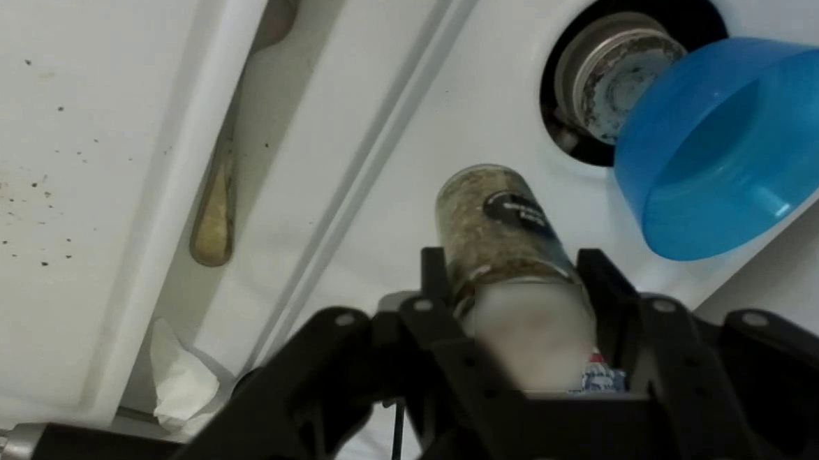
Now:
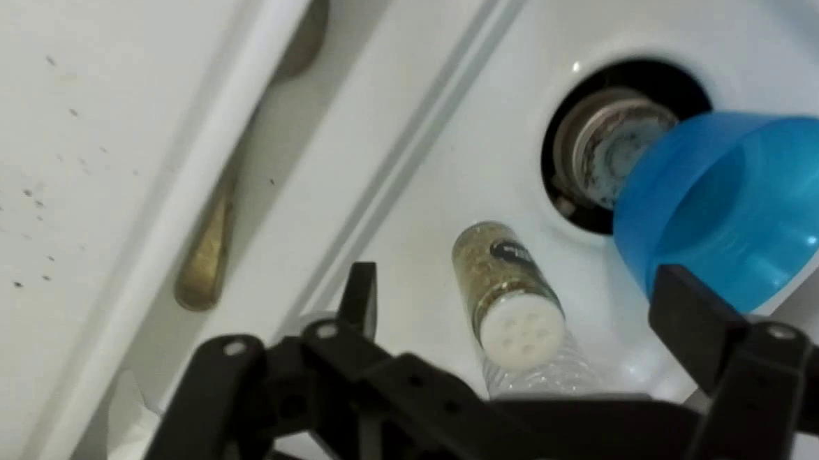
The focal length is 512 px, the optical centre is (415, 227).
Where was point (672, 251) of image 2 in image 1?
[672, 182]
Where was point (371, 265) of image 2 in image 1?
moved
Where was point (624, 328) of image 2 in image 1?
[626, 253]
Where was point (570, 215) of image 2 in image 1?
[572, 149]
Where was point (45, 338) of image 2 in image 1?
[80, 306]
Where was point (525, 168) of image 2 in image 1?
[523, 106]
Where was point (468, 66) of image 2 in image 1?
[457, 9]
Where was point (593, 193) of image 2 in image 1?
[593, 129]
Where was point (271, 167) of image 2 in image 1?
[264, 132]
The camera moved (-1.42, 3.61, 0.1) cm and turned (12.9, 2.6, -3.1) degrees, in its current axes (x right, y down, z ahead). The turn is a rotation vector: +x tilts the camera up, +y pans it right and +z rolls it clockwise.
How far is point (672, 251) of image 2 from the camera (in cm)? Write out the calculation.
Match in image 1: (672, 182)
Lens distortion: small
Without the rotation = (672, 182) rotated by (-12.9, -2.6, 3.1) degrees = (644, 311)
Disparity in y = 311 - 251 = 60 px
Pixels from centre = 311 - 227 = 84 px
Depth = (focal length × move down - pixels from centre × move ahead) / disparity = (512 × 3.61 - 84 × 0.1) / 60 = (1848.32 - 8.4) / 60 = 1839.92 / 60 = 30.7 cm
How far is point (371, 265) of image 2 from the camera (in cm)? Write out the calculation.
Match in image 1: it moved, so can't triangulate
Depth by eye ≈ 15.1 cm
